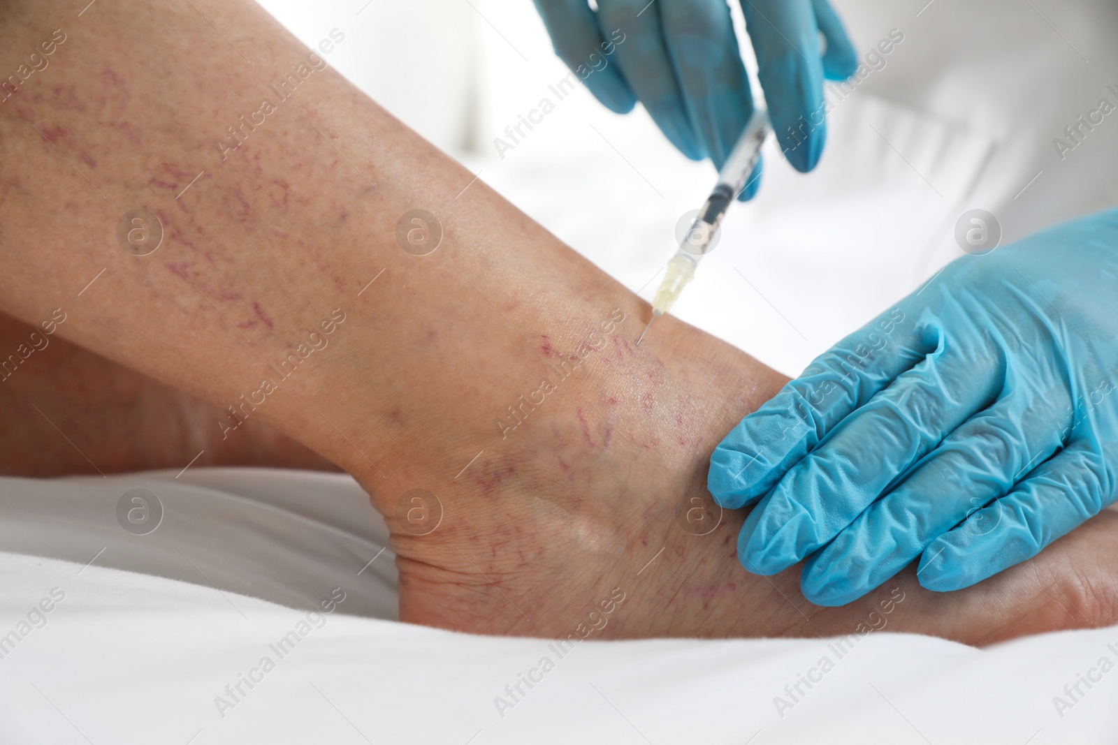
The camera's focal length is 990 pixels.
the syringe barrel near [745, 153] range from camera (cm): 26.0
width (the syringe barrel near [745, 153]) (cm): 0.7
